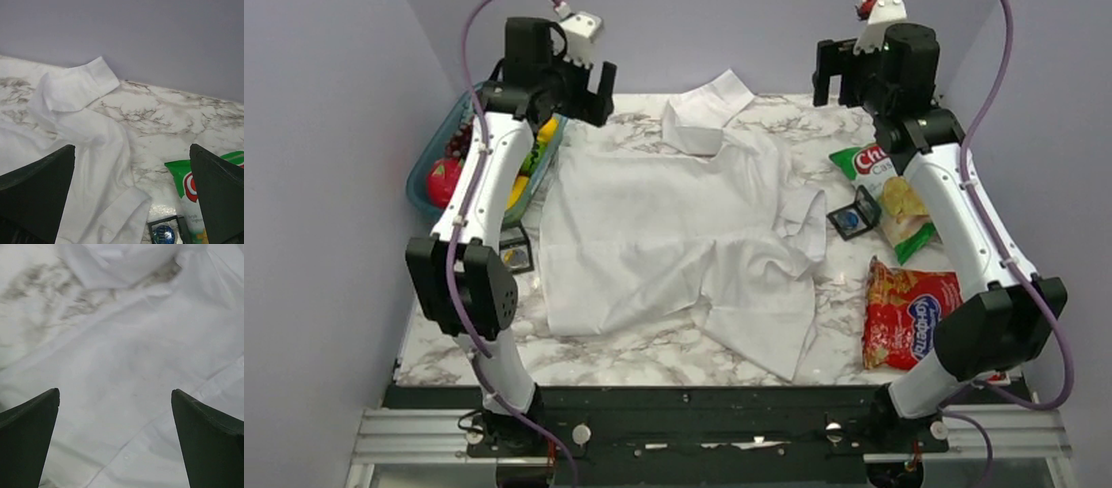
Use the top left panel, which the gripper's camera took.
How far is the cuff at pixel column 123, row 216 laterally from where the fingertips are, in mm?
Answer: 27mm to the left, approximately.
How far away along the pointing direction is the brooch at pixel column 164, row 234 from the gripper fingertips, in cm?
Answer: Around 0.7cm forward.
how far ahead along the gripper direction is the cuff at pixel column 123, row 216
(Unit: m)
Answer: The cuff at pixel column 123, row 216: 0.035m.
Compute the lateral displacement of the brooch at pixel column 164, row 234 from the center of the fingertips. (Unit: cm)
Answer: Estimate: 5.9cm to the right.
